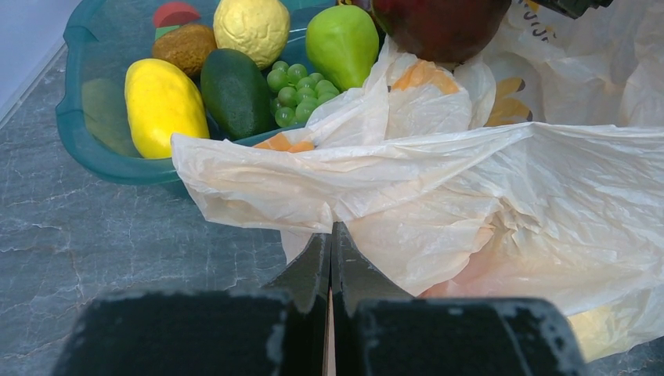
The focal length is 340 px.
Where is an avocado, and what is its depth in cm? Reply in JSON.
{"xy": [233, 84], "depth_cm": 27.9}
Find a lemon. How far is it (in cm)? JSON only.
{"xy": [252, 21], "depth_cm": 31.0}
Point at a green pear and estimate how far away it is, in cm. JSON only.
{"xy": [342, 34], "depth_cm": 29.4}
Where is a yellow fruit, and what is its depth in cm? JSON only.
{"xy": [162, 94], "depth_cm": 26.9}
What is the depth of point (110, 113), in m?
0.259
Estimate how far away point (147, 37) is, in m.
0.366
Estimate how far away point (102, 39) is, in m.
0.290
